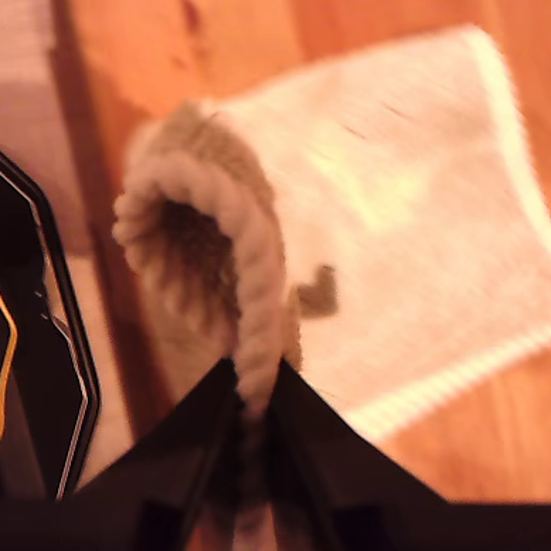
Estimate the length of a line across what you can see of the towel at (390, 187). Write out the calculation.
Physical span ≈ 15.2 cm
Endpoints: (338, 55), (469, 387)
Apparent span = √((469 − 338)² + (387 − 55)²) = 357 px
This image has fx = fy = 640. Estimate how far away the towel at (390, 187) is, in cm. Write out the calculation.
Distance = focal length × physical span / apparent span = 640 × 15.2 / 357 = 27.2 cm
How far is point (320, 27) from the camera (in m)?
0.274
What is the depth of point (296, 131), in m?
0.266
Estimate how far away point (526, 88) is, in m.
0.291
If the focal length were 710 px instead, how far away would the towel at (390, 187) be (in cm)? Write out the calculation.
Distance = focal length × physical span / apparent span = 710 × 15.2 / 357 = 30.2 cm
